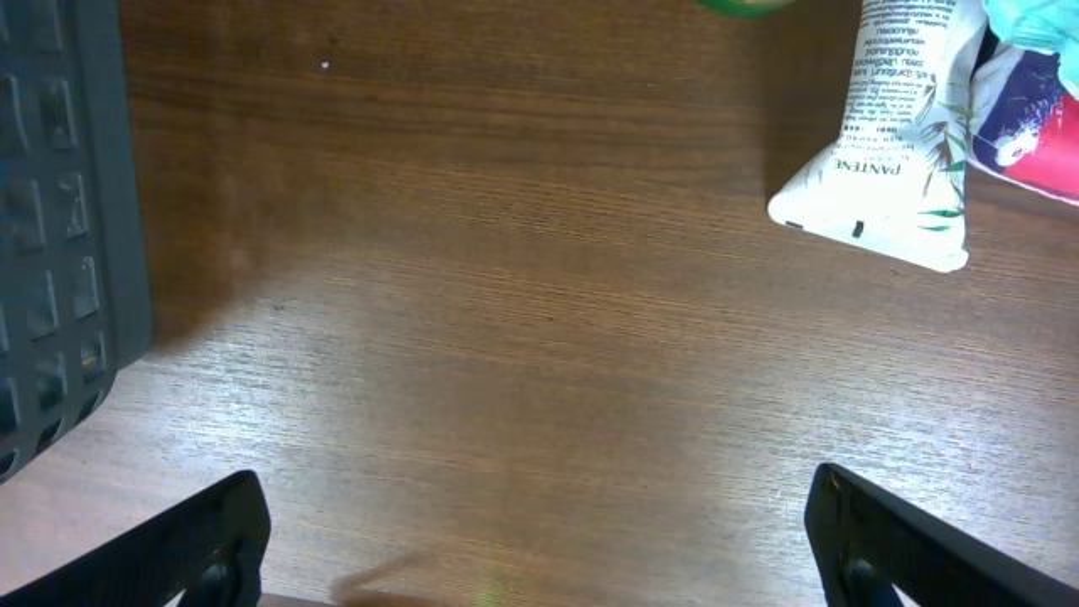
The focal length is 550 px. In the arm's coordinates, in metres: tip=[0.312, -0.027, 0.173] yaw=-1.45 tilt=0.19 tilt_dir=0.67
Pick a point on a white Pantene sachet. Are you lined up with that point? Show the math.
White Pantene sachet: at (874, 194)
Spot straight below the gripper: (576, 265)
Error right in the picture ≈ 0.112 m
Error up in the picture ≈ 0.042 m
Picture right, in the arm's axes = (cos(yaw), sin(yaw)) = (cos(-1.45), sin(-1.45)) = (0.121, -0.993)
Picture up, in the arm's axes = (-sin(yaw), cos(yaw)) = (0.993, 0.121)
Move = error right * picture right + error up * picture up = 0.112 * (0.121, -0.993) + 0.042 * (0.993, 0.121) = (0.055, -0.106) m
Target = tip + move = (0.312, -0.027) + (0.055, -0.106) = (0.367, -0.133) m
Length of the move = sqrt(0.055^2 + (-0.106)^2) = 0.119 m
Lined up (within 0.02 m)? 0.119 >= 0.02, so no
